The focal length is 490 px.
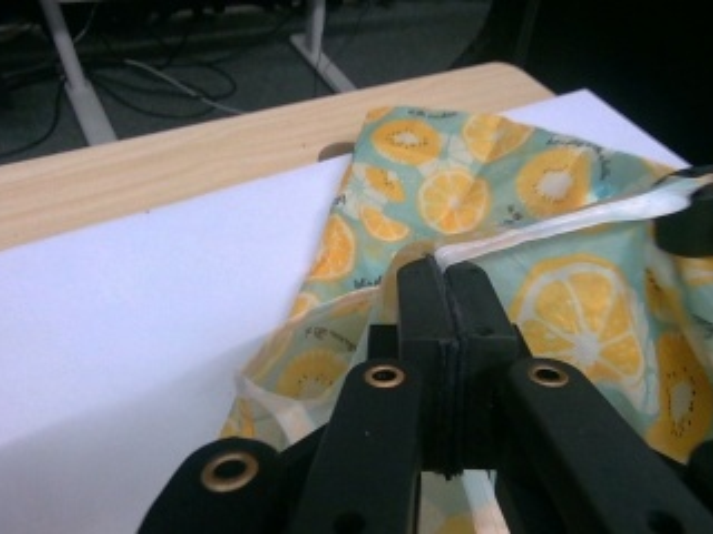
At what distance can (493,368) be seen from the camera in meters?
0.08

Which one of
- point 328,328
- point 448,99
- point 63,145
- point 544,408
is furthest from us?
point 63,145

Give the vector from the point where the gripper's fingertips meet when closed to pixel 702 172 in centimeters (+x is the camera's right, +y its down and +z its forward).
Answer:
(7.6, -3.3, 1.2)

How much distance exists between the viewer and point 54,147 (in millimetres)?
1382

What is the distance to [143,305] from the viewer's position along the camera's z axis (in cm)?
25.1

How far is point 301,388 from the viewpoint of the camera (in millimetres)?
209

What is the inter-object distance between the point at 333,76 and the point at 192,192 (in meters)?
1.48

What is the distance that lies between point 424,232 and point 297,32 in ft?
5.90

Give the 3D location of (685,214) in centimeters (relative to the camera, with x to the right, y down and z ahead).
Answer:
(8.4, -1.3, 11.8)

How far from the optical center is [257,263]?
27.4 centimetres

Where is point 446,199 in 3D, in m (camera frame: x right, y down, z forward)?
(0.058, -0.043, 0.304)

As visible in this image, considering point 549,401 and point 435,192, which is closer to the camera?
point 549,401

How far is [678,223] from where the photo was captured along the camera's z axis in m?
0.12

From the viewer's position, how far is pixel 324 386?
20.9 cm

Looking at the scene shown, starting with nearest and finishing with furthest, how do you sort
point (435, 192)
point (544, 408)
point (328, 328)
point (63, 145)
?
point (544, 408) → point (328, 328) → point (435, 192) → point (63, 145)

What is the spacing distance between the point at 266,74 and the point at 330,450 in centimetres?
181.1

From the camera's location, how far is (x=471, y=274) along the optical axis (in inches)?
3.96

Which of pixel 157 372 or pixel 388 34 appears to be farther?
pixel 388 34

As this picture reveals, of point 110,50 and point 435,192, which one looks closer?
point 435,192

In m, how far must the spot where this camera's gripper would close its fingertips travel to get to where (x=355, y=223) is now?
0.17

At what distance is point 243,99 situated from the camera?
160.3cm

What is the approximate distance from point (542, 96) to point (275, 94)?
1323mm

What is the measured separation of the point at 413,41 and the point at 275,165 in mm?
1785

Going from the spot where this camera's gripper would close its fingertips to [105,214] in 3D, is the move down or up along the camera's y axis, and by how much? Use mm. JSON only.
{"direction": "up", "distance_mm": 40}

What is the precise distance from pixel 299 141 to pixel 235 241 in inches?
5.13

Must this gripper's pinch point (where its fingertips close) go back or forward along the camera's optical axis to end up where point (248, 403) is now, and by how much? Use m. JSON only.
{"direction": "forward", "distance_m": 0.097}

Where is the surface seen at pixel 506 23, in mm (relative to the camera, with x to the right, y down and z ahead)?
(378, -612, 1183)
